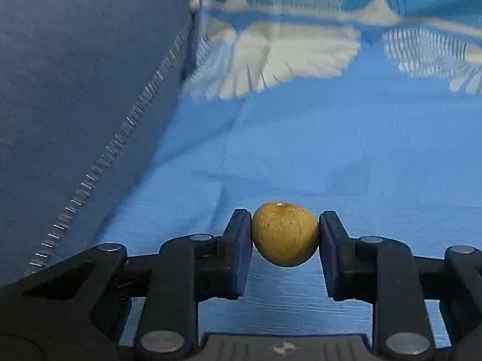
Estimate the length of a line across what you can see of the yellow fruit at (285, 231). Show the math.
Actual span ~ 2.3 cm
Edges: (285, 203), (285, 267)
Span in pixels = 267 - 203 = 64 px
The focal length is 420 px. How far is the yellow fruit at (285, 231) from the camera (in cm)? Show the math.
Depth = focal length * actual span / span in pixels = 420 * 2.3 / 64 = 15.1 cm
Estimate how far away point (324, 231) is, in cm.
13.3
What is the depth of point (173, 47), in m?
0.339
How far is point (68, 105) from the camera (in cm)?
18.2
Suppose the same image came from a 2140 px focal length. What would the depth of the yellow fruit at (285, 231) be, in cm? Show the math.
Depth = focal length * actual span / span in pixels = 2140 * 2.3 / 64 = 76.9 cm
